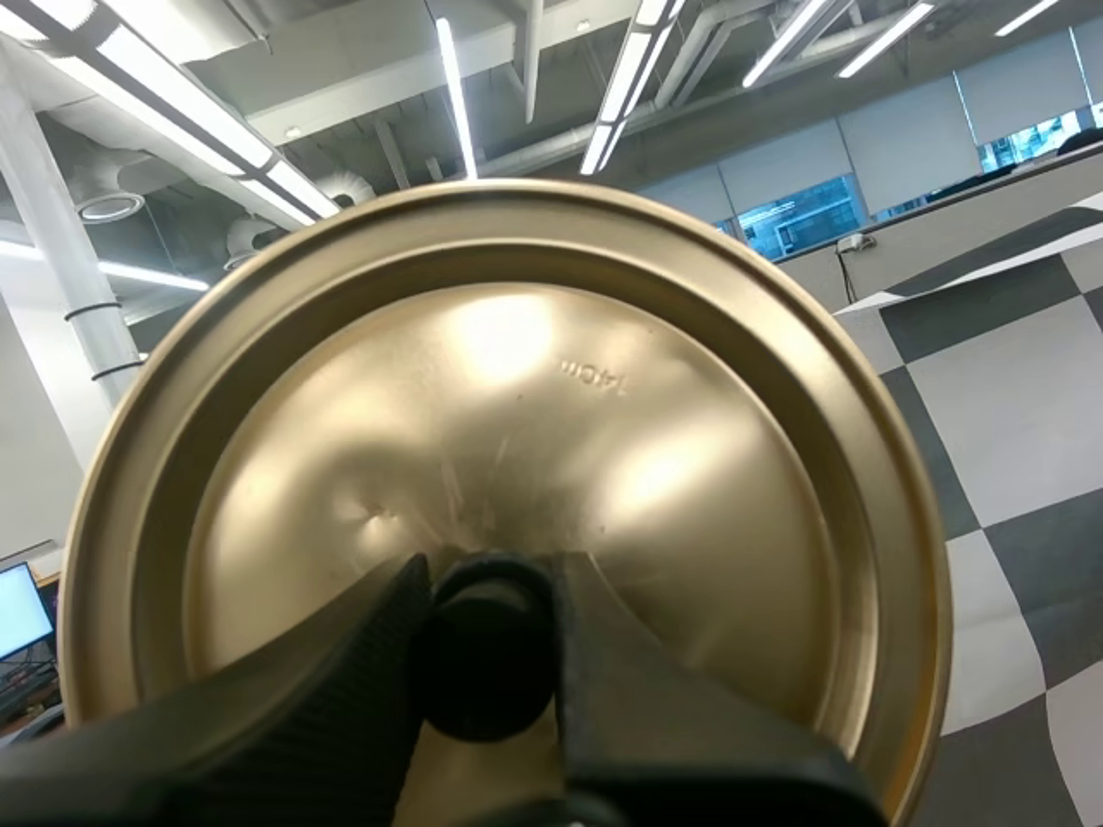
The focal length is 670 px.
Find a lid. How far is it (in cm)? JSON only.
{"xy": [519, 366], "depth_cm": 14.8}
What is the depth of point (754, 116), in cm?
539.3
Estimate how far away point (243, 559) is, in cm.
14.7
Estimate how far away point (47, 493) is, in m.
3.78
